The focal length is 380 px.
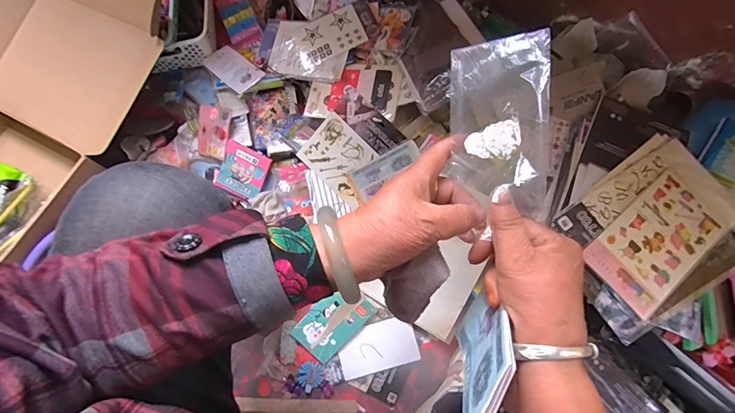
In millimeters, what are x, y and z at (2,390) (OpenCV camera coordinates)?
(-181, 91, 191)

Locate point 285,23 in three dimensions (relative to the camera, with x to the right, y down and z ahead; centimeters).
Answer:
(-17.0, -38.0, 79.8)

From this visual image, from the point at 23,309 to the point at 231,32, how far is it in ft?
2.498

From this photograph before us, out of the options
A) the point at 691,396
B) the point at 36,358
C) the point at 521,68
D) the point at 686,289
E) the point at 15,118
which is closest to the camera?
the point at 36,358

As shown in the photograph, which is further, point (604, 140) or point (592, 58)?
point (592, 58)

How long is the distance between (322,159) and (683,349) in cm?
69.5

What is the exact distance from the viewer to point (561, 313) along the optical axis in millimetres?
234

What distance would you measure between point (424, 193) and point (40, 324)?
25.2cm

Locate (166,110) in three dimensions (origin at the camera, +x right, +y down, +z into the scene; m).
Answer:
(-0.429, -0.206, 0.823)

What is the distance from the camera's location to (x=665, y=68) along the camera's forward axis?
0.715 meters

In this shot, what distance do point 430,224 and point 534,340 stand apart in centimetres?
9.5

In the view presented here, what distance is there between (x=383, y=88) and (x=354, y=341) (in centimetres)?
48.3

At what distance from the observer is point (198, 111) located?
780 mm

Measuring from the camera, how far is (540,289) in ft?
0.787

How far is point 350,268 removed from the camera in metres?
0.266

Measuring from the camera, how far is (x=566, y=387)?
22.5cm

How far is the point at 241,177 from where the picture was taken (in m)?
0.757

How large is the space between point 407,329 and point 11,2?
3.391 ft

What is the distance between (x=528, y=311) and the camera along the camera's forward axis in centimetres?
24.0

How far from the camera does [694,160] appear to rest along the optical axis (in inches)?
25.10

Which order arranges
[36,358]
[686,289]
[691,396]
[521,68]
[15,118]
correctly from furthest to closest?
1. [15,118]
2. [691,396]
3. [686,289]
4. [521,68]
5. [36,358]

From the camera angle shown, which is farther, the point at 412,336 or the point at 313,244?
the point at 412,336

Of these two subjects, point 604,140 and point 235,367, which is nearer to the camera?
point 604,140
